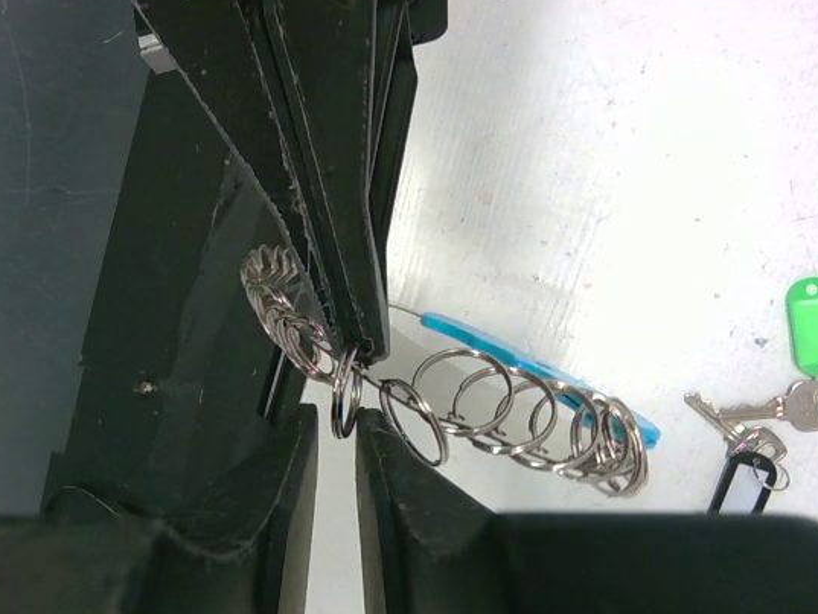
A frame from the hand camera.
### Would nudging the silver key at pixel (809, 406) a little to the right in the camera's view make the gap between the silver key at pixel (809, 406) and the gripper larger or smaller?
larger

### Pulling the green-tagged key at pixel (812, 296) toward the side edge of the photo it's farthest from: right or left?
left

